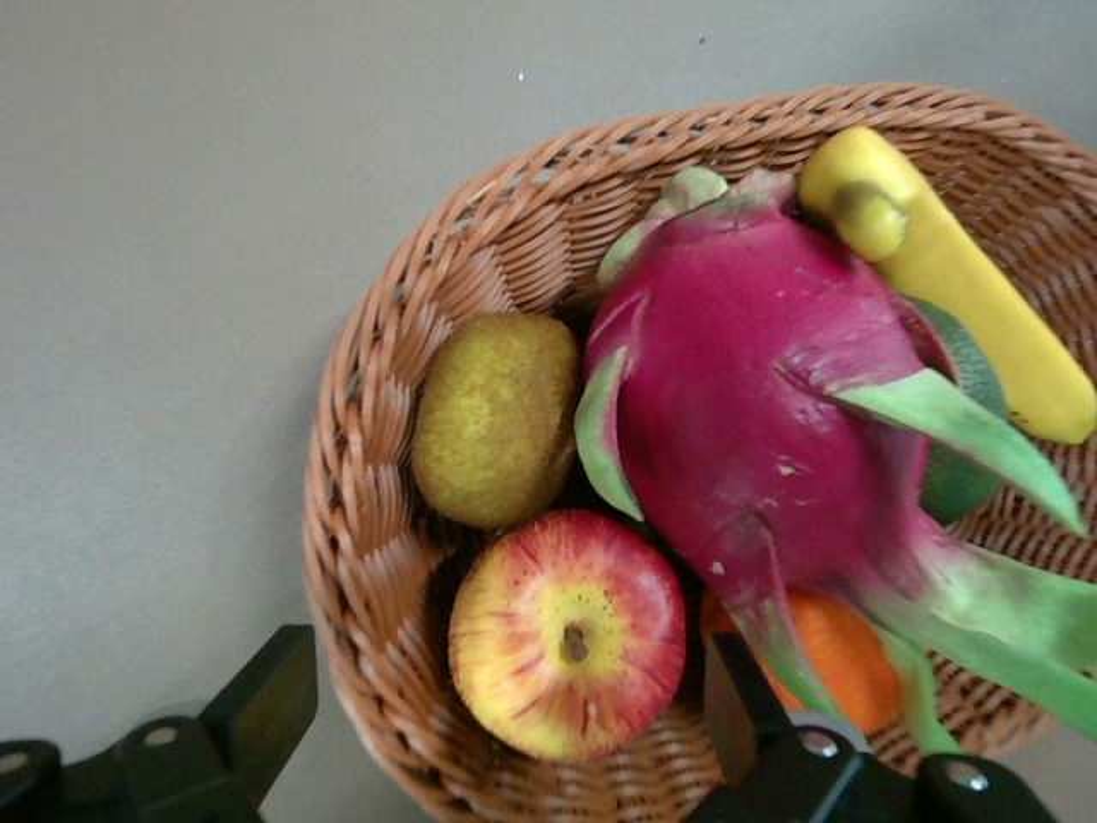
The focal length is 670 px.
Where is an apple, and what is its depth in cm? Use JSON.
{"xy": [569, 612], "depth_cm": 18.5}
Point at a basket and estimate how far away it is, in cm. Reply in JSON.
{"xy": [516, 240], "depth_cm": 20.4}
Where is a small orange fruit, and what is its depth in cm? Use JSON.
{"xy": [844, 650], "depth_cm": 20.6}
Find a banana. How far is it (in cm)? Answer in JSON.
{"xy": [863, 187], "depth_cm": 17.8}
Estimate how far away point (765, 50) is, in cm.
28.9
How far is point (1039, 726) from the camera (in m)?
0.245
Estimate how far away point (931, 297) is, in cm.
24.4
